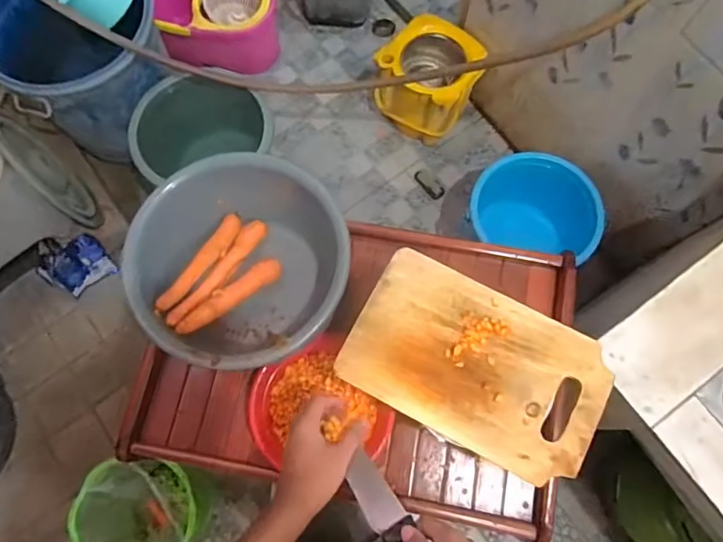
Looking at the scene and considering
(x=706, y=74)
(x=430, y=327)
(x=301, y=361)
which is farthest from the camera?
(x=706, y=74)

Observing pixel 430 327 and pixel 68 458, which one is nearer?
pixel 430 327

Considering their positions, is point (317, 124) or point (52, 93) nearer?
point (52, 93)

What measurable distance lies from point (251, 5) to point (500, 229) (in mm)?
972

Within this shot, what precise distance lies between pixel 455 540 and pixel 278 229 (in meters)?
0.543

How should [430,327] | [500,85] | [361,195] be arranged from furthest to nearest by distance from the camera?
1. [361,195]
2. [500,85]
3. [430,327]

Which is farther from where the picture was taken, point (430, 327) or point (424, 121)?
point (424, 121)

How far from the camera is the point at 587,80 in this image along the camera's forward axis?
44.21 inches

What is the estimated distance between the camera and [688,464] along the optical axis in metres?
0.691

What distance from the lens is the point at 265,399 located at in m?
0.759

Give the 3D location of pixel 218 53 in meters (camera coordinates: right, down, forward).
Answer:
(-0.418, -0.634, 1.520)

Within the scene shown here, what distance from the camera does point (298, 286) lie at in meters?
0.848

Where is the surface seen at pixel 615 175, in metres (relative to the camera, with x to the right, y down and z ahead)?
(0.597, -0.226, 1.225)

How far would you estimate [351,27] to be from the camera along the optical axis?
1721mm

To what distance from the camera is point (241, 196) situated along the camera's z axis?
2.756ft

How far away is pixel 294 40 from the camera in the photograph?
1.628 meters

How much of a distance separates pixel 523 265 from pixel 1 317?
1.395 meters

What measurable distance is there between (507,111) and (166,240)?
3.379 ft

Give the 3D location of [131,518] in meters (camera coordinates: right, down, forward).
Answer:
(-0.540, 0.582, 1.224)

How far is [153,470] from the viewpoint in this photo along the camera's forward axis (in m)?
1.278

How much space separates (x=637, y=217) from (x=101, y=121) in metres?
1.339

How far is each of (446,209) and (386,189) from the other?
0.613 ft

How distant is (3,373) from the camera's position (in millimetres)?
1347
